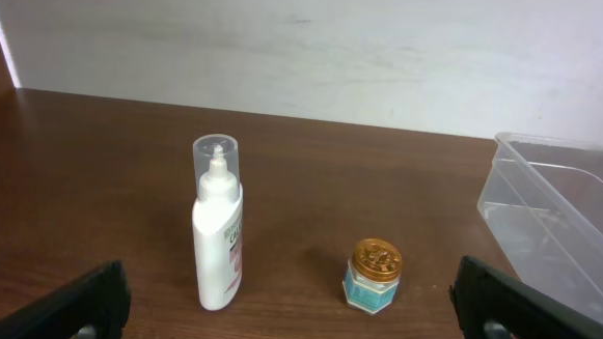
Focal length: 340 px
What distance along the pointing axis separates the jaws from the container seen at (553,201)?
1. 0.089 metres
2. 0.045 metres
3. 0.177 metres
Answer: 3
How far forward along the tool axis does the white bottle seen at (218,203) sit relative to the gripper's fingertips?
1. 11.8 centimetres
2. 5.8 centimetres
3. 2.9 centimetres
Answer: 1
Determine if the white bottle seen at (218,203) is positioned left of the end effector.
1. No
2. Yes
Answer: 2
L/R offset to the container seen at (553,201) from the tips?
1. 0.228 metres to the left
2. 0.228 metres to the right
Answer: 2
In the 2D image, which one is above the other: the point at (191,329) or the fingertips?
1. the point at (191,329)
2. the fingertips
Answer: 2
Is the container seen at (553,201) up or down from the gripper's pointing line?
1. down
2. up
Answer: 1
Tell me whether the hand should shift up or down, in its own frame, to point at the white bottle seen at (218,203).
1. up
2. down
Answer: 2
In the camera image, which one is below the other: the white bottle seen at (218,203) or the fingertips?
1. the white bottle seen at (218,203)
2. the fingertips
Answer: 2
